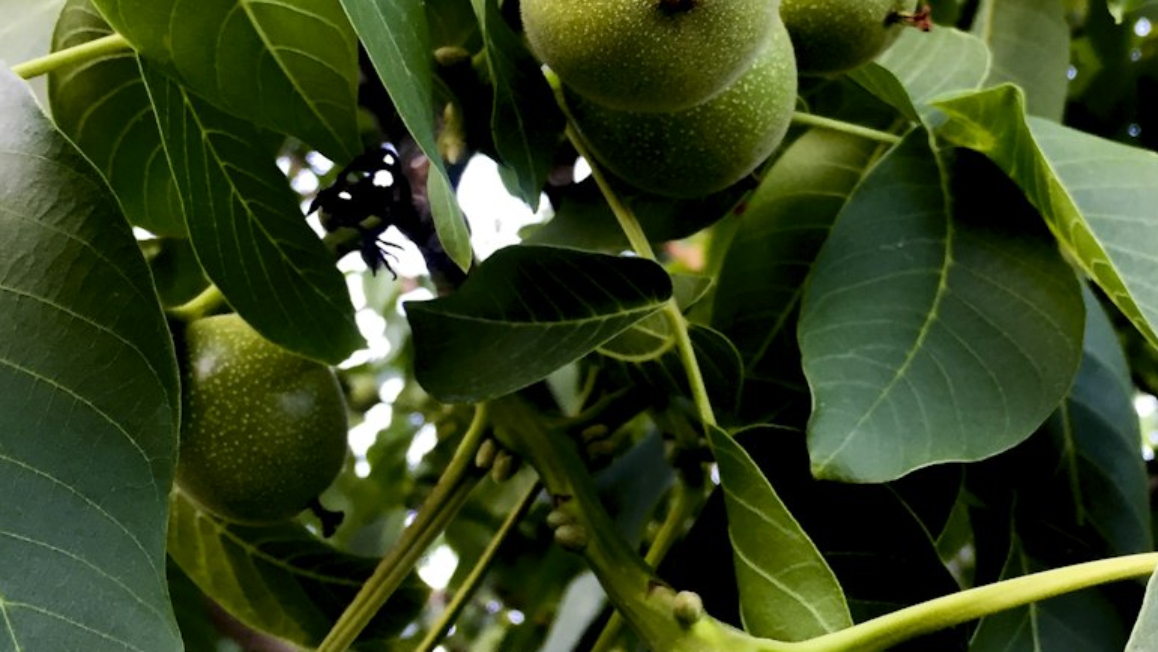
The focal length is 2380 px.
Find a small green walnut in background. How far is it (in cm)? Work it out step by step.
Location: (256, 424)
Opposite edges: (220, 316), (287, 516)
Size in the image = √((287 − 220)² + (516 − 316)²) = 211 px
Physical size ≈ 3.7 cm
Depth = focal length × physical size / size in the image = 2380 × 3.7 / 211 = 41.7 cm
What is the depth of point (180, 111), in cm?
39.8
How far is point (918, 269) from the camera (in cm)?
41.5
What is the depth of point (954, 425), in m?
0.39
